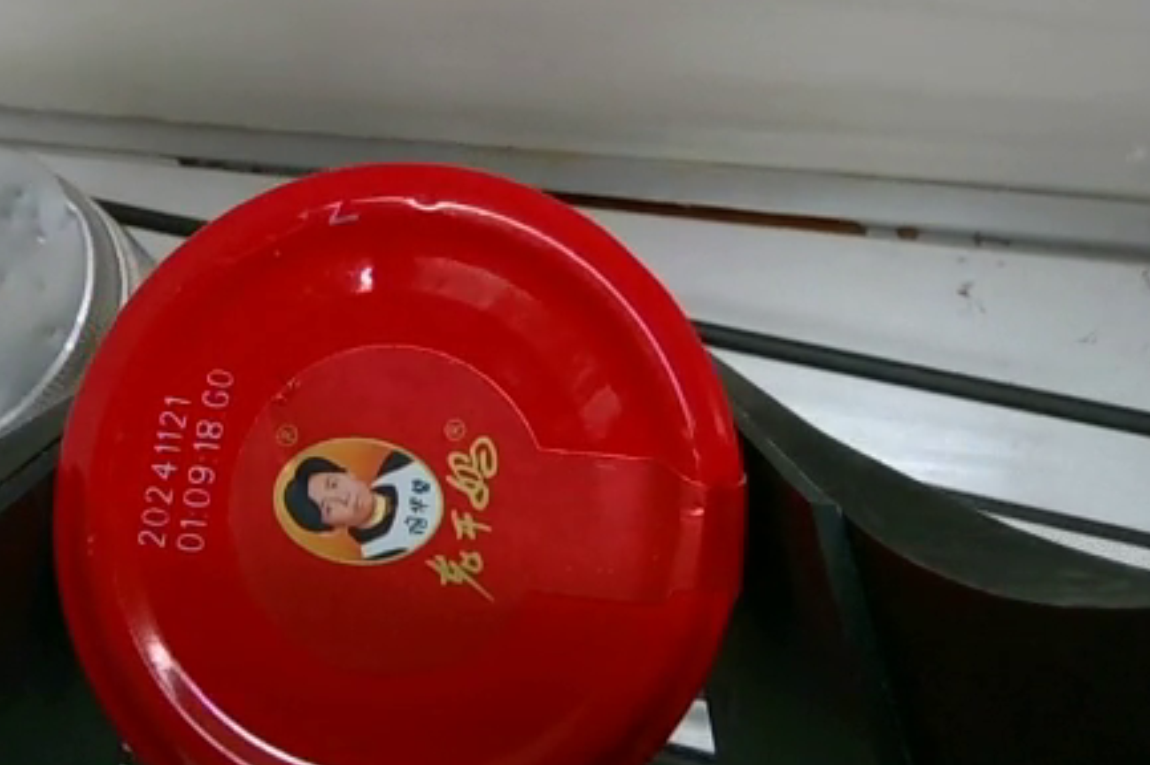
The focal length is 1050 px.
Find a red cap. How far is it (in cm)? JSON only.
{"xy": [399, 498], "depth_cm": 10.0}
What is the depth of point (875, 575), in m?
0.07
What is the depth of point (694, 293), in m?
0.47
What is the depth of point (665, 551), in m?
0.10
